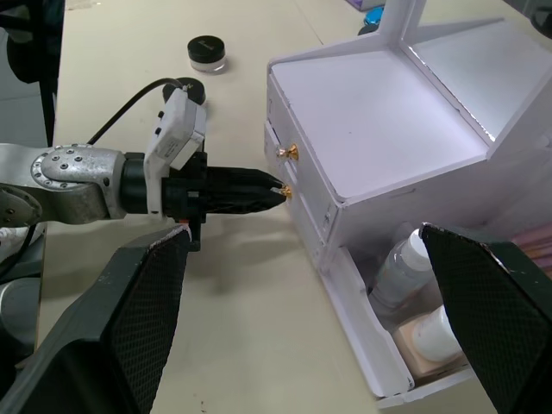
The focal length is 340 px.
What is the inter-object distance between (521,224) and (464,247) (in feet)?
0.82

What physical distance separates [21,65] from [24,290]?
31.52 inches

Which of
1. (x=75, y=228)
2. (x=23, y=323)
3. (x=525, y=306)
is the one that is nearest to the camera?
(x=525, y=306)

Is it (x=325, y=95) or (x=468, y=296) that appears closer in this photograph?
(x=468, y=296)

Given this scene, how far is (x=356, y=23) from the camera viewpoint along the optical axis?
56.8cm

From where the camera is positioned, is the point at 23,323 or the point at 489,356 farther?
the point at 23,323

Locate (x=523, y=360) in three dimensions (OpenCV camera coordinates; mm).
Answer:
(46, 29, 63)

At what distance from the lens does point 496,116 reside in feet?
0.83

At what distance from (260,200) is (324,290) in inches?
3.94

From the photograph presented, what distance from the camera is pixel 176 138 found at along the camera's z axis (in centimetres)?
22.4

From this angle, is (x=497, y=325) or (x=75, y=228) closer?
(x=497, y=325)

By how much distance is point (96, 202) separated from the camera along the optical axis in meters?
0.26

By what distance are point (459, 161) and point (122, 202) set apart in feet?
0.82

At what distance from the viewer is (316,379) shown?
0.27 m

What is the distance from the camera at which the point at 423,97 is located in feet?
0.91

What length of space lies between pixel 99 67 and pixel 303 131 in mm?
377

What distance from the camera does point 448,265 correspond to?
0.09 m

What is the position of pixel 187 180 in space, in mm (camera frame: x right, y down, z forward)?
(-69, -17, 259)

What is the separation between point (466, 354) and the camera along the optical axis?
0.08m

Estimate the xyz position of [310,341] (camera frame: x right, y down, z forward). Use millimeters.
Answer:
(27, 115, 280)

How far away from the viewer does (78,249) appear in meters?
0.32

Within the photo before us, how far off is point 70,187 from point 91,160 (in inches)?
1.01

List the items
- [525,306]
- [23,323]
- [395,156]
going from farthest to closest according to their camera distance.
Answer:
1. [23,323]
2. [395,156]
3. [525,306]
